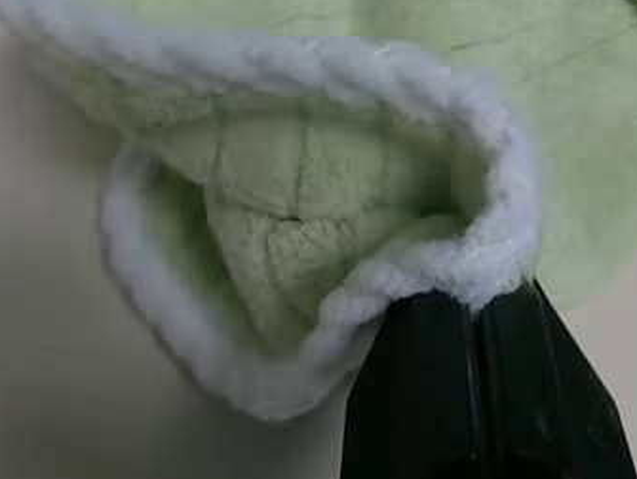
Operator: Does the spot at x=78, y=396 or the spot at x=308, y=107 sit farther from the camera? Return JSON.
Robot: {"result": "spot at x=78, y=396"}
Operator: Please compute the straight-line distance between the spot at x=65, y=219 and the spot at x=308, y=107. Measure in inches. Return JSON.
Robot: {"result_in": 2.4}
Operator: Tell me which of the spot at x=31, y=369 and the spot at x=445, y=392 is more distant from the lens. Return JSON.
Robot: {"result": "spot at x=31, y=369"}
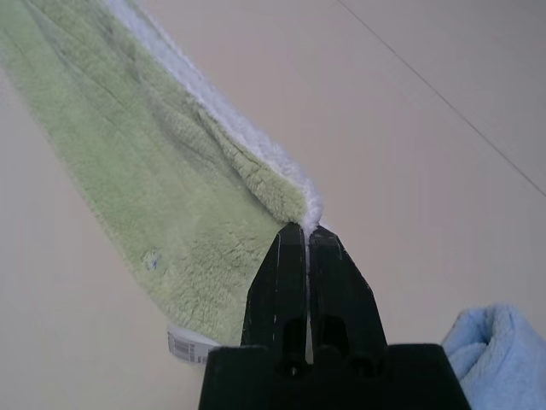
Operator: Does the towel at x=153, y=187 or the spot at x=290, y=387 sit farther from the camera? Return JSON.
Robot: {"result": "towel at x=153, y=187"}
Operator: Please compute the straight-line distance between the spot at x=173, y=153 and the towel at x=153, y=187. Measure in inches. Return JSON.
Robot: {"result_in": 0.9}
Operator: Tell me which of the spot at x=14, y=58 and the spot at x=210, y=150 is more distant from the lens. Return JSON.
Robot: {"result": "spot at x=14, y=58"}
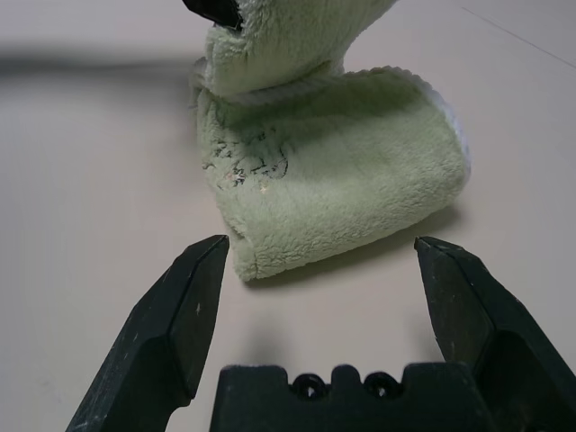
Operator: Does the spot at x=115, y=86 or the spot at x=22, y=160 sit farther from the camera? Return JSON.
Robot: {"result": "spot at x=115, y=86"}
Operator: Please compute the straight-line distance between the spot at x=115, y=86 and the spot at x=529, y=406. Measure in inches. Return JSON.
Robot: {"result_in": 10.9}
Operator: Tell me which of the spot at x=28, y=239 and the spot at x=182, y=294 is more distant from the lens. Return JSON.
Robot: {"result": "spot at x=28, y=239"}
